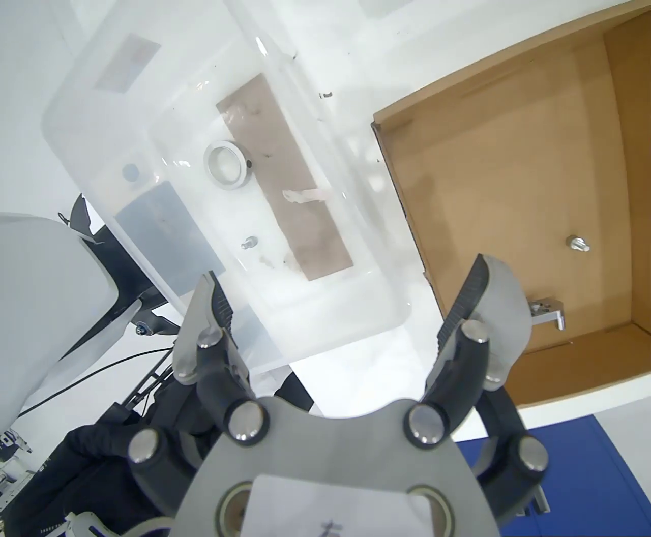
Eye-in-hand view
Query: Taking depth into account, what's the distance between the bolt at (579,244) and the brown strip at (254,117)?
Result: ~34.5 centimeters
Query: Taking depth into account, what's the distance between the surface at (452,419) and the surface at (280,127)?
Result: ~26.1 centimeters
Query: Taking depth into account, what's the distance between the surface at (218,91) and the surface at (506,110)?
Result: ~26.7 centimeters
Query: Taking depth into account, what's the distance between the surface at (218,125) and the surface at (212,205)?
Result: ~8.6 centimeters
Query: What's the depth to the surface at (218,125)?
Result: ~24.6 centimeters
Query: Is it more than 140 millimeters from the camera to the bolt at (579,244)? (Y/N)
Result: Y
